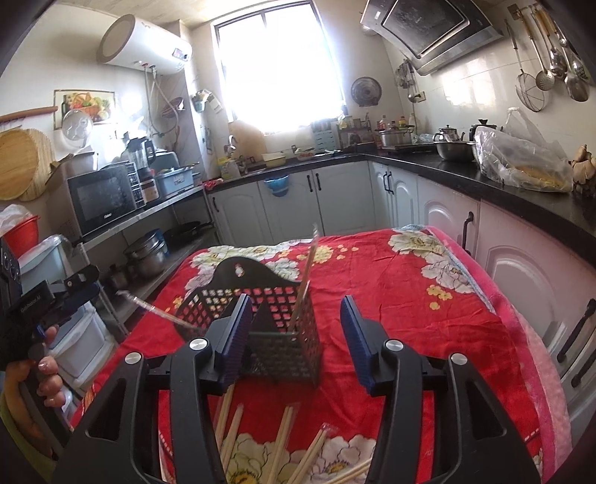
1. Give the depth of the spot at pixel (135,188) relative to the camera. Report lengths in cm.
97.5 centimetres
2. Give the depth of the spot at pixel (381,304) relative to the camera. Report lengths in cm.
35.4 centimetres
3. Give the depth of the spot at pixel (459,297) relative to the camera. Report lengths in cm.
30.6 centimetres
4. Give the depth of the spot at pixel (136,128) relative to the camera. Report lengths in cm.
130.0 centimetres
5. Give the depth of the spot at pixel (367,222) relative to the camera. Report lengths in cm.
169.5 centimetres
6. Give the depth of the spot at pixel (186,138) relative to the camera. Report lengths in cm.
174.2 centimetres
